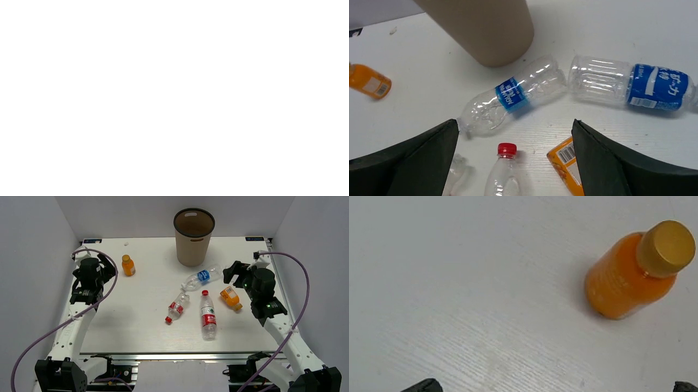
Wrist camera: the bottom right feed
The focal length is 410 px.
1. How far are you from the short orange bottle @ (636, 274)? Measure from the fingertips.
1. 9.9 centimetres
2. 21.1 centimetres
2
